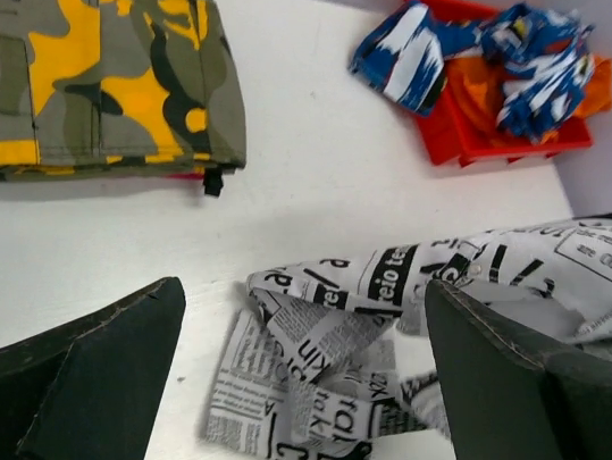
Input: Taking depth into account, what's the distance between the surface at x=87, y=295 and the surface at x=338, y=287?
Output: About 9.0 inches.
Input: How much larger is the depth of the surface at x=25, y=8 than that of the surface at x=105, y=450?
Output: About 11.9 inches.
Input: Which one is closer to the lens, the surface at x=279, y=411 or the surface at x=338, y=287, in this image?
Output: The surface at x=338, y=287.
